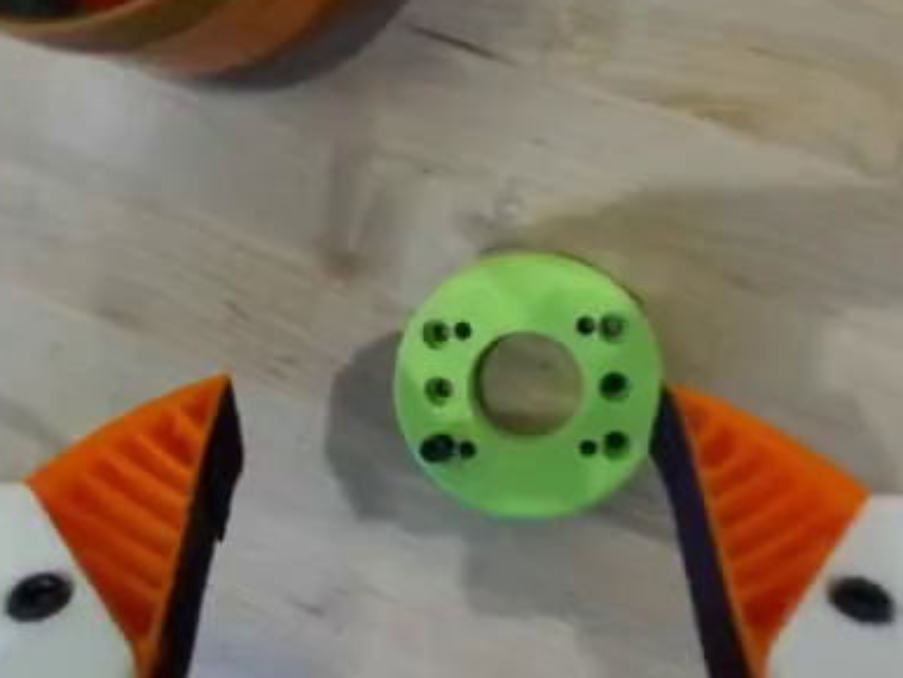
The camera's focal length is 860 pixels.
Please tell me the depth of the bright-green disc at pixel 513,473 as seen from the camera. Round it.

Estimated at 11 inches.

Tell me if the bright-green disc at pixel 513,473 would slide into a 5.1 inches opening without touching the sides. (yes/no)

Yes

